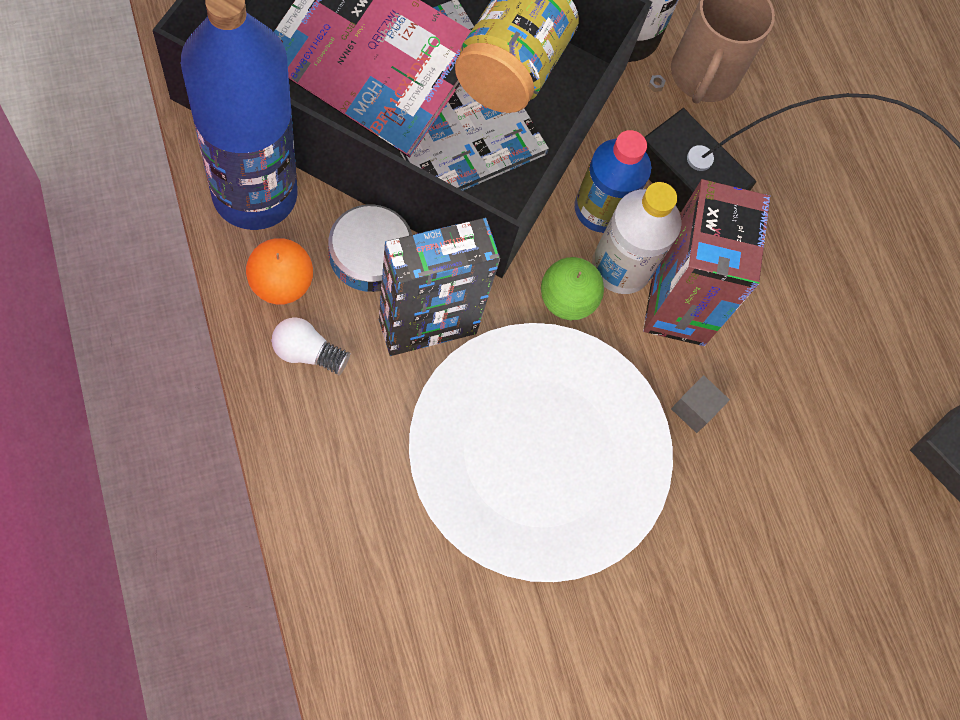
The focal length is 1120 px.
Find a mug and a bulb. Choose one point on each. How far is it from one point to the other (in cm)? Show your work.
Mug: at (716, 53), depth: about 116.9 cm
Bulb: at (307, 346), depth: about 107.1 cm
Difference across the image: about 51.3 cm
Depth difference = 116.9 - 107.1 = 9.8 cm
Straight-line distance = sqrt(difference across the image^2 + depth difference^2) = sqrt(51.3^2 + 9.8^2) = 52.2 cm
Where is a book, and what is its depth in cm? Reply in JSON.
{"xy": [375, 62], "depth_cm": 116.6}
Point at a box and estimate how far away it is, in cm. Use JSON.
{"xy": [708, 263], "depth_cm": 100.7}
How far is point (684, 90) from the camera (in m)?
1.259
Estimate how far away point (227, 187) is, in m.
1.067
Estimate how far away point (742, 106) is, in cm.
126.5
